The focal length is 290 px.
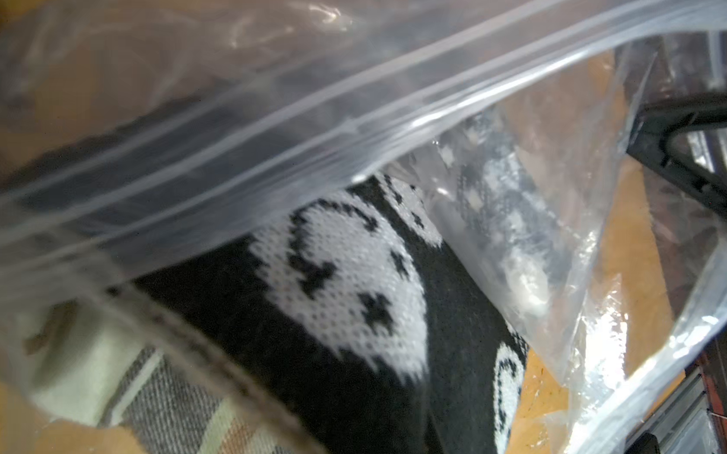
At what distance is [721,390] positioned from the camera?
460mm

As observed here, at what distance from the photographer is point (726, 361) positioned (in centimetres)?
45.0

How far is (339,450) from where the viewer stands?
0.05 meters

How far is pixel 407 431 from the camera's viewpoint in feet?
0.20

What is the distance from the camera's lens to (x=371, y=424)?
5.5 cm

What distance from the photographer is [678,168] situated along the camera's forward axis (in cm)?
8.9
